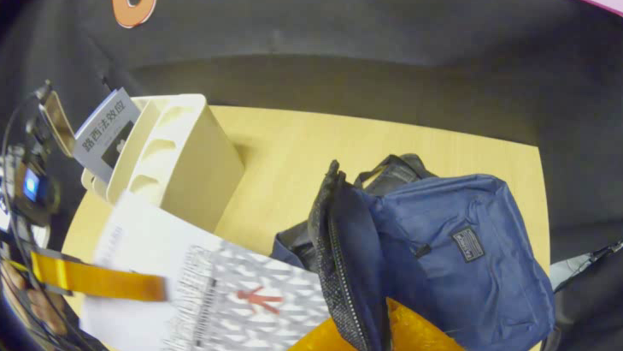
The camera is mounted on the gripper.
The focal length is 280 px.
Is point (509, 32) or point (276, 193) the nearer one? point (509, 32)
By what amount is point (566, 166) deeper than point (437, 9)? A rough figure will do. 7 centimetres
Point (254, 237) is how far from the camera? A rough figure will do. 47 centimetres
What's the camera's distance to point (337, 288)? A rough figure will do. 11 centimetres
